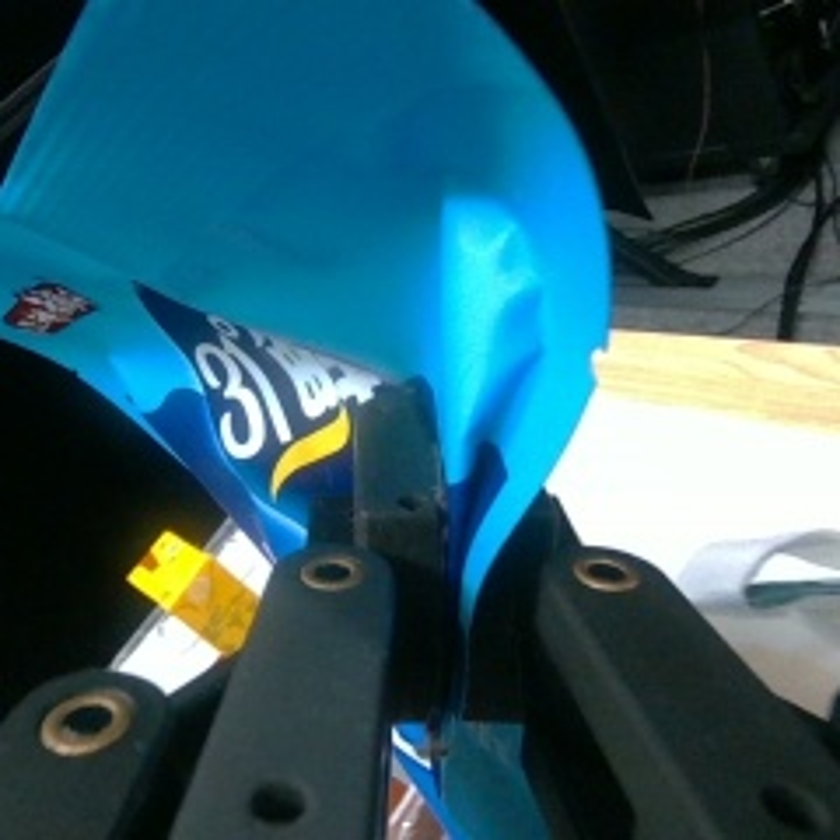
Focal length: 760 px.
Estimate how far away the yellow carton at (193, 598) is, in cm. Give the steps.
Physical span ≈ 4.4 cm
Edges: (176, 622), (222, 560)
Span in pixels = √((222 - 176)² + (622 - 560)²) = 77 px
Distance = focal length × physical span / span in pixels = 760 × 4.4 / 77 = 43.4 cm
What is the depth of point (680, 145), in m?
1.562
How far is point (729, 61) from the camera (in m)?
1.395
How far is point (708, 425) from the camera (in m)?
0.458
